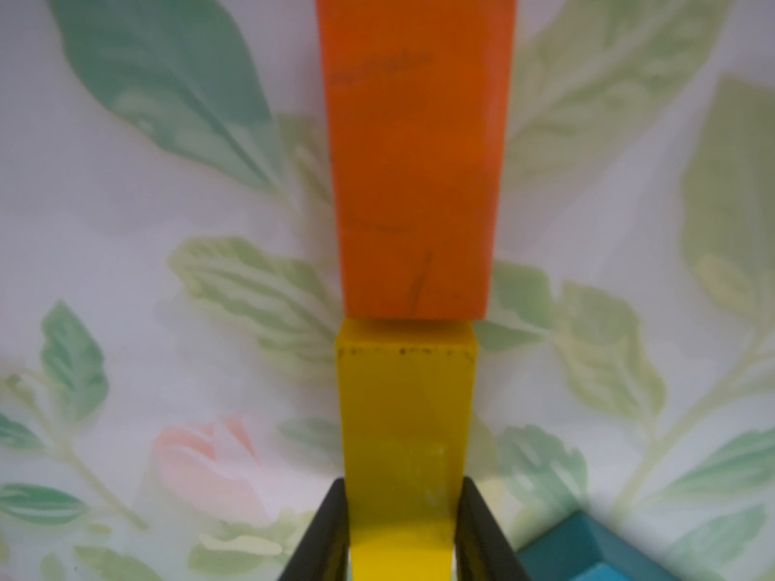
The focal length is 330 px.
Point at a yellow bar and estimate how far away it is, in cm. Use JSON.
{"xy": [405, 442], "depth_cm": 7.5}
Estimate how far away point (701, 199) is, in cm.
6.8
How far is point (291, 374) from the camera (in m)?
0.088
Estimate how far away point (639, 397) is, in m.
0.088
